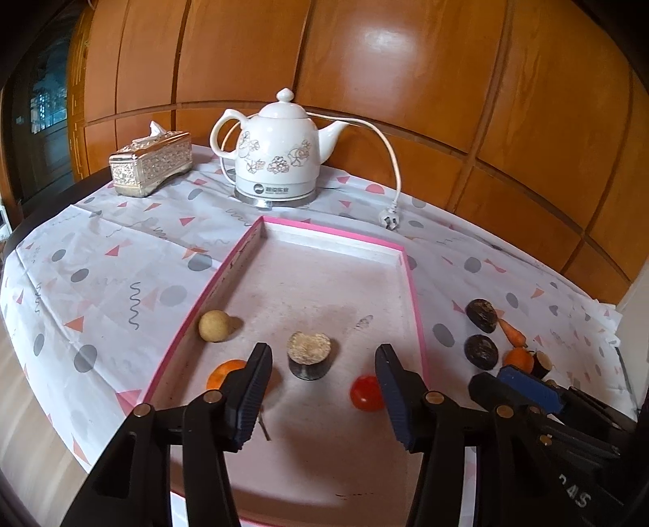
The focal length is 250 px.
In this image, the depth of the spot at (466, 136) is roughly 367 mm.
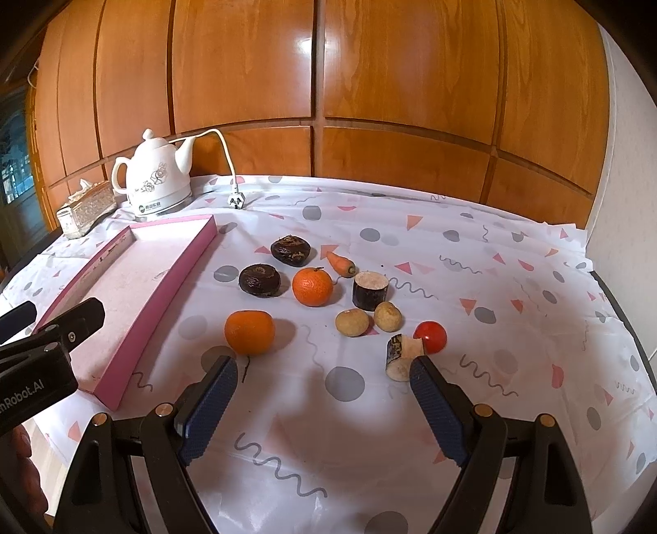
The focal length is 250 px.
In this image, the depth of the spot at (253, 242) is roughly 336 mm.
